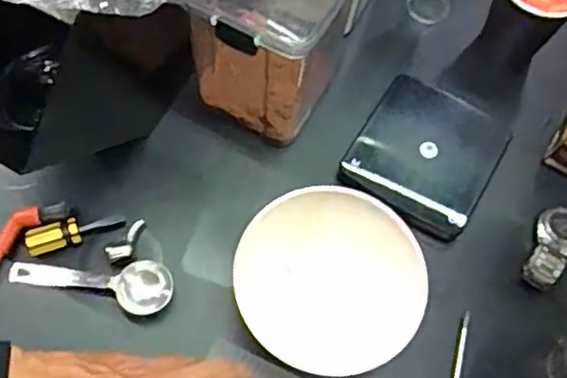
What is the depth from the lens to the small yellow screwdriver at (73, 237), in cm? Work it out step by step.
Edge pixels: (25, 248), (124, 218)
Actual size across the line of sight ≈ 8.7 cm
Size in the image = sqrt((124 - 25)^2 + (248 - 218)^2) = 103 px
Focal length ≈ 660 px
Depth = focal length * actual size / size in the image = 660 * 8.7 / 103 = 55.7 cm
